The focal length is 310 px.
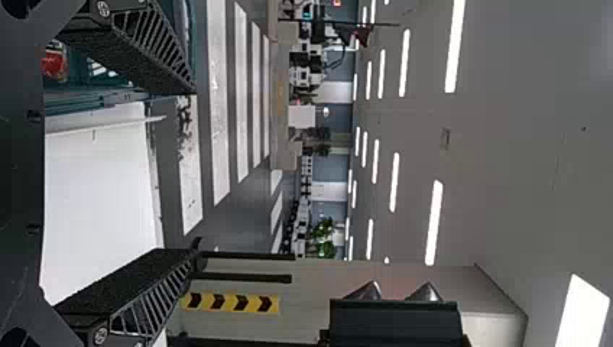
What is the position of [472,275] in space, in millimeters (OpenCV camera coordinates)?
(1561, 979, 2941)

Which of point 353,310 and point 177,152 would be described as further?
point 177,152

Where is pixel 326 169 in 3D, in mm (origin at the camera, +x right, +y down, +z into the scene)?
(717, -80, 11681)

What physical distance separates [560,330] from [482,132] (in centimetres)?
180.7

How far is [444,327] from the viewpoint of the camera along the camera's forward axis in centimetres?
168.4

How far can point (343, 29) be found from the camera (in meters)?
6.00

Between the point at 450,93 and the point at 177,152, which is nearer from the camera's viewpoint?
the point at 177,152

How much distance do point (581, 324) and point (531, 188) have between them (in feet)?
3.08

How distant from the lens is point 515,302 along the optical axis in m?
2.50

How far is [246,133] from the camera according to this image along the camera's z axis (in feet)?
14.78

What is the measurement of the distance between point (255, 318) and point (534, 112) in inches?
106.51

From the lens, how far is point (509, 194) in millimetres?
2641

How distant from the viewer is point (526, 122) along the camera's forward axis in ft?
8.05

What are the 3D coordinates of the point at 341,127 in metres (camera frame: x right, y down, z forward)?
(1.267, -1.590, 11.314)

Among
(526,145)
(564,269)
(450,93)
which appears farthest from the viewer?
(450,93)

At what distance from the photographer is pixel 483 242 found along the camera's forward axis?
301.9 cm

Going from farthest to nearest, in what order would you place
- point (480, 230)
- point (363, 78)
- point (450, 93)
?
point (363, 78) → point (450, 93) → point (480, 230)

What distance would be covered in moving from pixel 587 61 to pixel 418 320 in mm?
1874

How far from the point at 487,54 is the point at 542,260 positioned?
1992mm

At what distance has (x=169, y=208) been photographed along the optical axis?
7.499 ft

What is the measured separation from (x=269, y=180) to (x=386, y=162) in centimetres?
279.2

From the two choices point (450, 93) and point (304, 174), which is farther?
point (304, 174)

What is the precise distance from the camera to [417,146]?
5.18m
